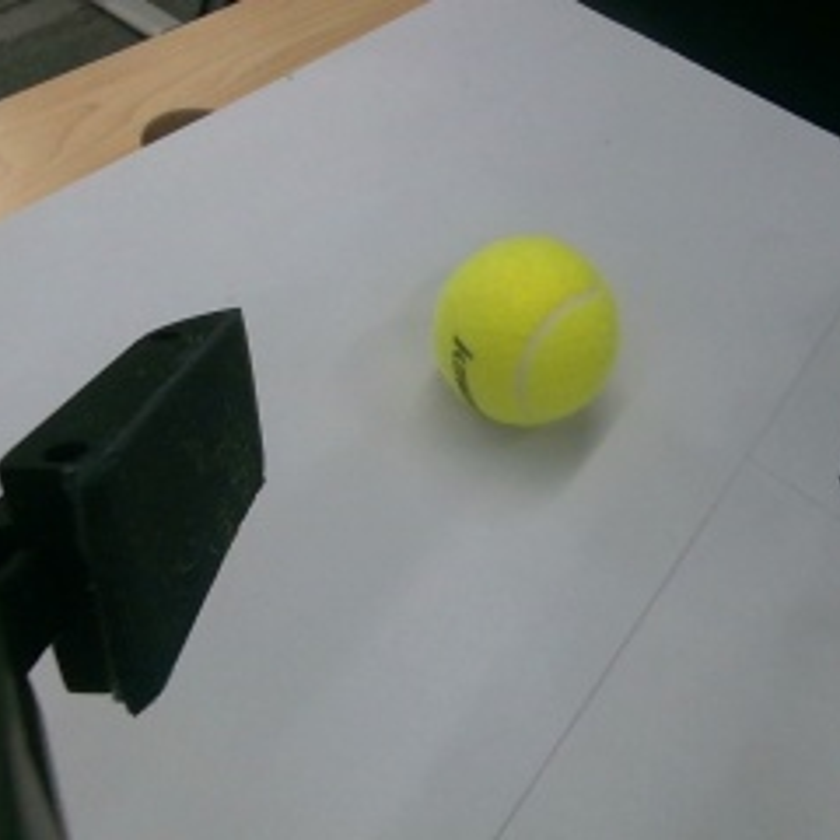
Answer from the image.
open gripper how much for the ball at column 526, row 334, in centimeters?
Around 6.2 cm
